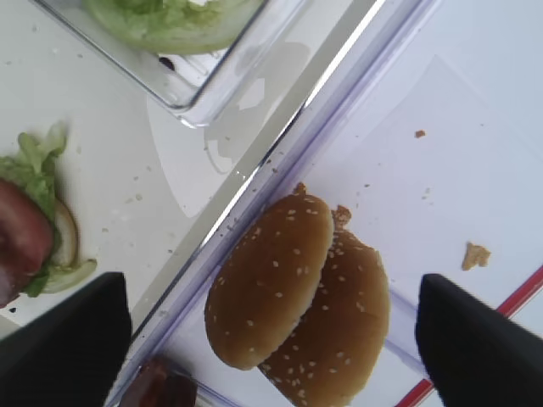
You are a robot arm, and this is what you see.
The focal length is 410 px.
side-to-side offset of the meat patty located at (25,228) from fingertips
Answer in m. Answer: That's 0.13 m left.
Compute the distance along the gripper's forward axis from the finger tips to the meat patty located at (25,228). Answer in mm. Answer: The meat patty located at (25,228) is 98 mm ahead.
